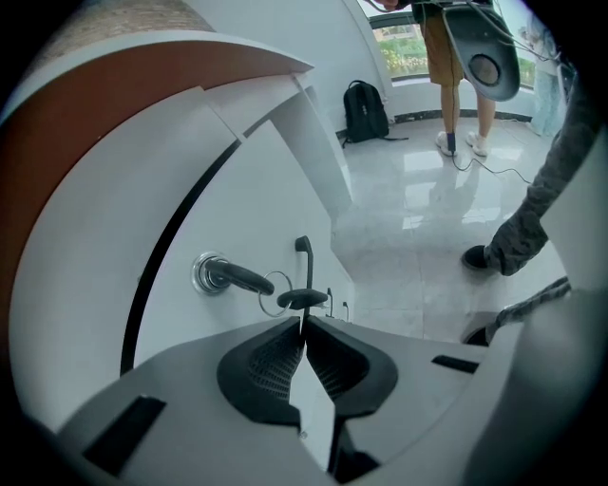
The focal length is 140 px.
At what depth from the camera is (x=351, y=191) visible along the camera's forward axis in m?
0.890

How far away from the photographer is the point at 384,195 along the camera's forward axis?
80.1 cm

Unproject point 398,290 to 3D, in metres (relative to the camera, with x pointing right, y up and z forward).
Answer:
(0.415, -0.209, 0.552)

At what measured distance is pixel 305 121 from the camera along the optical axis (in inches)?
19.45

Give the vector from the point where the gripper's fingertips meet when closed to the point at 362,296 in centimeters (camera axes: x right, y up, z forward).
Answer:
(25.8, -19.0, 50.2)

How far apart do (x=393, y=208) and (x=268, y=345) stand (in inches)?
35.09

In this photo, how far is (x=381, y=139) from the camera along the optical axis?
1062 mm

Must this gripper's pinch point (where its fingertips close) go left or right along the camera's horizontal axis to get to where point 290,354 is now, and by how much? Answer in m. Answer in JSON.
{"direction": "left", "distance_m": 0.018}

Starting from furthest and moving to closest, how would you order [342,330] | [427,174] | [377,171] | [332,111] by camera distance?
[332,111], [377,171], [427,174], [342,330]

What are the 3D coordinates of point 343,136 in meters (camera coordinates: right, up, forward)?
(0.438, 1.214, 1.367)

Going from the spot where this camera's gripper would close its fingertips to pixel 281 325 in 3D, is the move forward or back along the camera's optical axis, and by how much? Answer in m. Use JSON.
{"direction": "back", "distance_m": 0.020}

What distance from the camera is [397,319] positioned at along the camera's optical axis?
50.2 centimetres

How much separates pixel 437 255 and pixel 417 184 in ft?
1.564

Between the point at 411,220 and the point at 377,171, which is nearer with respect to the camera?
the point at 411,220

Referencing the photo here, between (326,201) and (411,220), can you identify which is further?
(326,201)

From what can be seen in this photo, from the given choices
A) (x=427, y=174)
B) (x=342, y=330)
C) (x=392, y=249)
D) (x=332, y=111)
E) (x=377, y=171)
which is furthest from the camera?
(x=332, y=111)

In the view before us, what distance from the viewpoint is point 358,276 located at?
664 millimetres

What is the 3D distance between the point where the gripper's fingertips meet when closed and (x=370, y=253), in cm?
66.2

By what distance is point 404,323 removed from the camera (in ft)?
1.584

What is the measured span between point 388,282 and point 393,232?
0.877 ft

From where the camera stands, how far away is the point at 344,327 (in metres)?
0.084

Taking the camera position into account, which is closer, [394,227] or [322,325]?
[322,325]

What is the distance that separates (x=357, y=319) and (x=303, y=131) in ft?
2.846

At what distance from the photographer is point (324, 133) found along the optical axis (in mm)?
538

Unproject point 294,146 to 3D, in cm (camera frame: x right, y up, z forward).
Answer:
(-4.5, 46.1, 60.4)

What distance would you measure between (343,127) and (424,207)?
1.278 meters

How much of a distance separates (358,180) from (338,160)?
1.216ft
